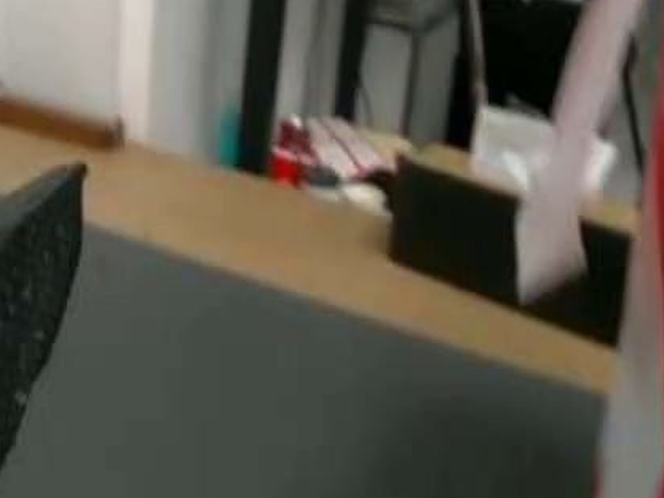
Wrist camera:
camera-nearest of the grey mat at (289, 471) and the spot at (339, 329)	The grey mat at (289, 471).
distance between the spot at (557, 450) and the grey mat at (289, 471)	18 cm.
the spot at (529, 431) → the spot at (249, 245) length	29 cm.
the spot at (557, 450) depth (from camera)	51 cm.
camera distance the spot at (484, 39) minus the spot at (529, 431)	216 cm.
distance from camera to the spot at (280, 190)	84 cm.
